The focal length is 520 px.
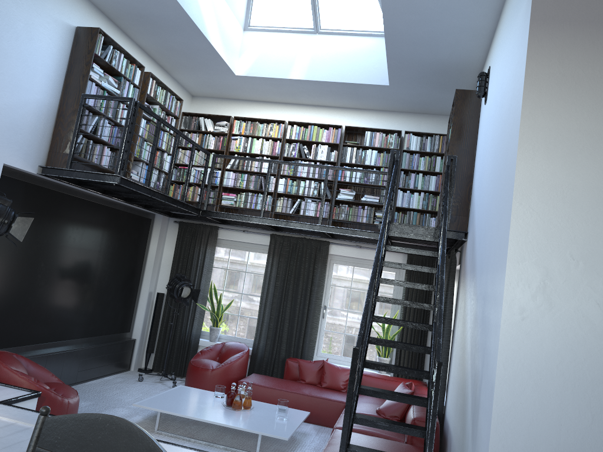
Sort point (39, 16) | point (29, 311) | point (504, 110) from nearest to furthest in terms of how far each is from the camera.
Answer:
point (504, 110), point (39, 16), point (29, 311)

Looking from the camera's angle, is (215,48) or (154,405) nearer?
(154,405)

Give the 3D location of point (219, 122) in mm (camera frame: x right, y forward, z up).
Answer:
(-1331, 8455, 1345)

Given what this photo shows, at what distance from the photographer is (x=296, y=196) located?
806 cm

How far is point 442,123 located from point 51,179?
5.45 metres

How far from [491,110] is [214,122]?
16.7 feet

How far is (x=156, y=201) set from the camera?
23.1 ft

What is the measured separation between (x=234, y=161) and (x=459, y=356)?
4.64 meters

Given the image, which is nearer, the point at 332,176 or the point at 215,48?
the point at 215,48

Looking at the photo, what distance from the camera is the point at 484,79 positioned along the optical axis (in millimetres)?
5355

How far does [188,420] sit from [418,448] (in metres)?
2.59

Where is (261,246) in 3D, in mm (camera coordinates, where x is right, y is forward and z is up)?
(-642, 8308, -666)

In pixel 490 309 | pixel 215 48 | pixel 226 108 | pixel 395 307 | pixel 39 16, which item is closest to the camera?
pixel 490 309

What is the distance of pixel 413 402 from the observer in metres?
3.92

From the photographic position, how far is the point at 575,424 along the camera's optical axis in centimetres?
286

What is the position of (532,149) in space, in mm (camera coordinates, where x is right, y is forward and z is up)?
(1392, 3151, 338)

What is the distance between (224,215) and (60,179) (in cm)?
230

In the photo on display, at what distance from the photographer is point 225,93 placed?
27.8 ft

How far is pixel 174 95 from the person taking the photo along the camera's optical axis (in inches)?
304

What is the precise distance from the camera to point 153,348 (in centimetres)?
808

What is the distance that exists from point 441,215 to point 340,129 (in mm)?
2770

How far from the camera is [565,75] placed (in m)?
3.18

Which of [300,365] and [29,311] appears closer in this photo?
[29,311]
